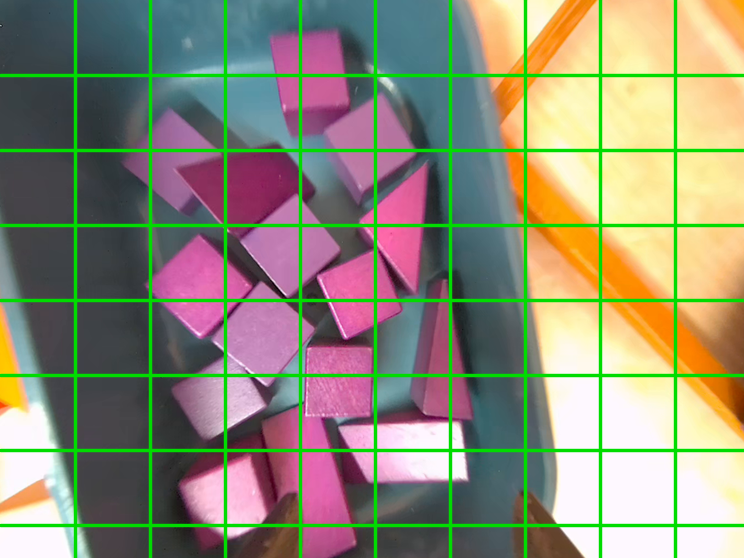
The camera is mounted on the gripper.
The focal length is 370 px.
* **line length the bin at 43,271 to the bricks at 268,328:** 72 millimetres.
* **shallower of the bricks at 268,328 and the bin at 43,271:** The bin.
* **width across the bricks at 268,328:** 31 millimetres.
